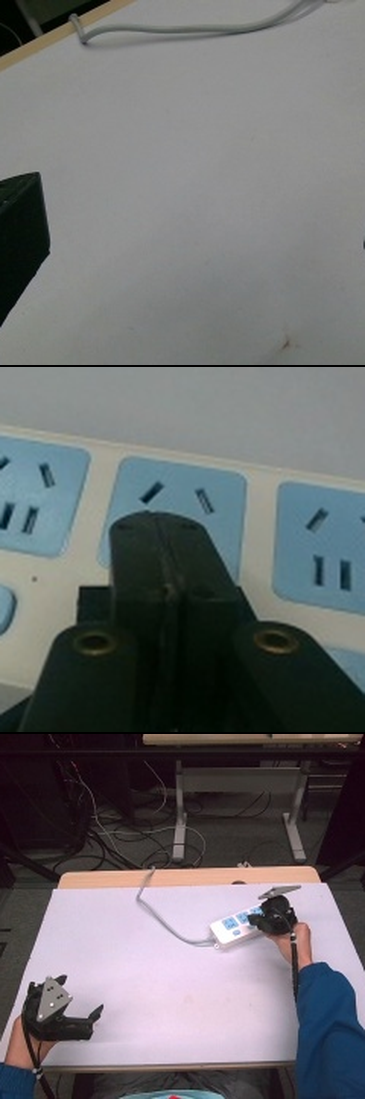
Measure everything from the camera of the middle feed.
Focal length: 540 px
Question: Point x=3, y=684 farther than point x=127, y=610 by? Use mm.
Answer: 37 mm

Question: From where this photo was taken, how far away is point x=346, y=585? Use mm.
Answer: 134 mm

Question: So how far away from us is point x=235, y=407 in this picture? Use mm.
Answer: 198 mm

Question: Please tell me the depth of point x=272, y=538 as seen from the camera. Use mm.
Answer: 137 mm

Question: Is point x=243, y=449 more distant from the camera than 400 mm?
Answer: no

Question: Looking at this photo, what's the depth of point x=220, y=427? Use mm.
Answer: 192 mm

